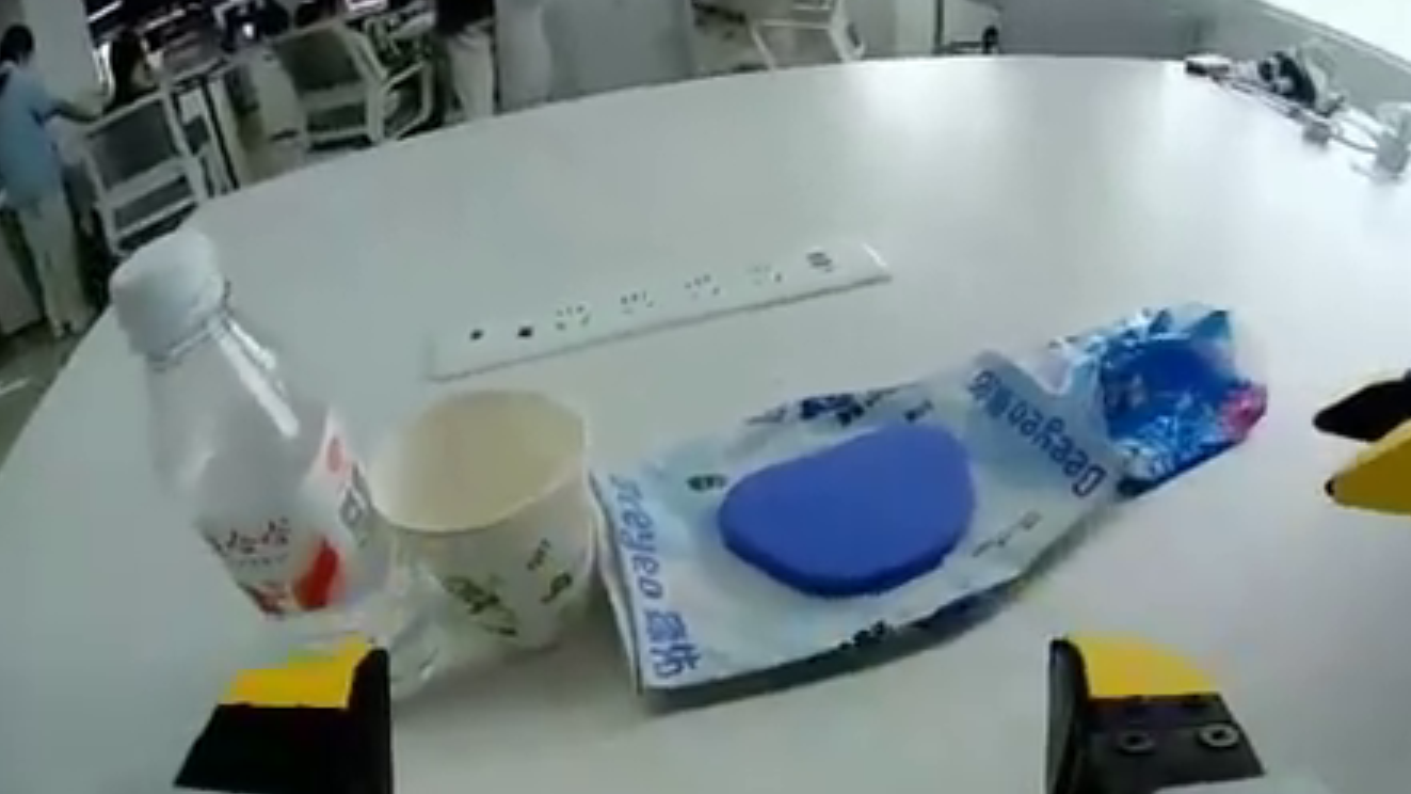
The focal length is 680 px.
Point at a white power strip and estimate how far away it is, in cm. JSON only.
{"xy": [465, 347], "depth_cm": 39.9}
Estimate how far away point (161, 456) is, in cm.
13.7
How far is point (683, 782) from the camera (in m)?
0.187
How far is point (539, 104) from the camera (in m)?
1.425
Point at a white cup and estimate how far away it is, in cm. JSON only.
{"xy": [481, 488], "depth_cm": 20.6}
